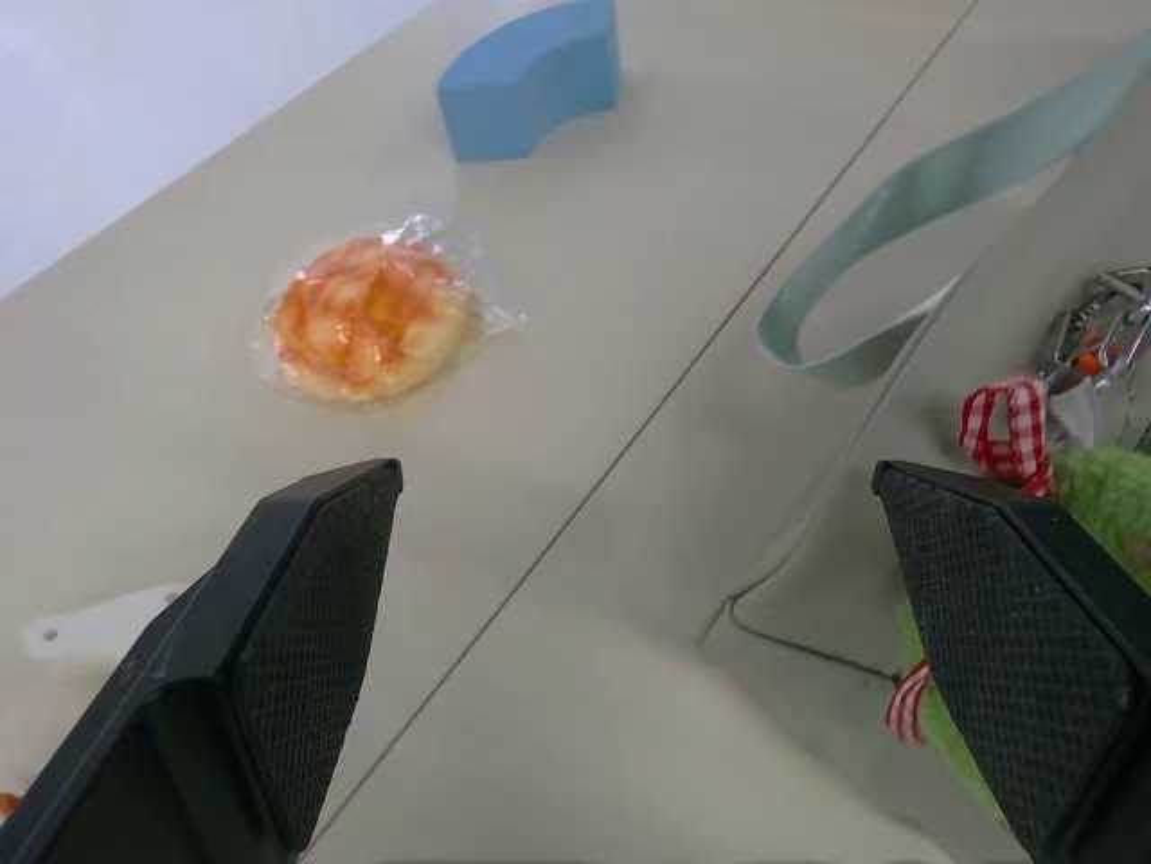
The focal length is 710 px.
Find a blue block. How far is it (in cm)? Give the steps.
Pixel: (545, 71)
Endpoints: (445, 115), (617, 53)
Apparent size = sqrt((617 - 445)^2 + (115 - 53)^2) = 183 px
Physical size ≈ 11.5 cm
Depth = focal length * physical size / apparent size = 710 * 11.5 / 183 = 44.6 cm
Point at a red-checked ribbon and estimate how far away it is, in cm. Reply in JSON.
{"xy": [1017, 459], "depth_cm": 10.3}
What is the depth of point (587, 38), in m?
0.425
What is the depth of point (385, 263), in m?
0.337
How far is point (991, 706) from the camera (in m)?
0.073
